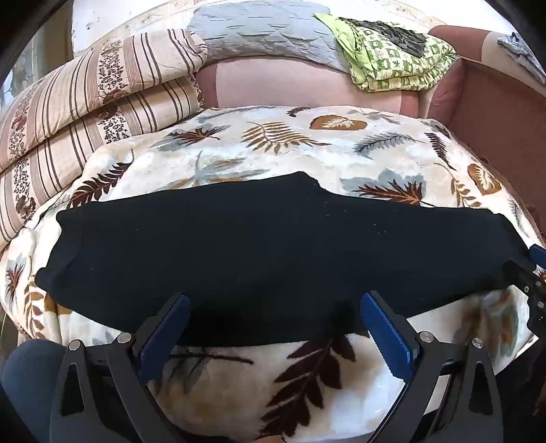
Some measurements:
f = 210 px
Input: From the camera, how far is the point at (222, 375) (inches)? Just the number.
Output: 4.7
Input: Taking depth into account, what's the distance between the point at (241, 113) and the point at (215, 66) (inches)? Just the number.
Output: 12.4
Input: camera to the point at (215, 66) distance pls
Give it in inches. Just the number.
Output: 22.4
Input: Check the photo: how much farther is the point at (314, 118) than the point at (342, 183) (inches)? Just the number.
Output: 7.6
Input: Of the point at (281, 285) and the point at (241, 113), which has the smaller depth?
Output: point at (281, 285)
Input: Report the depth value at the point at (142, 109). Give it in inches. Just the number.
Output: 14.8
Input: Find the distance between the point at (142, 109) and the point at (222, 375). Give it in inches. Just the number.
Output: 21.3
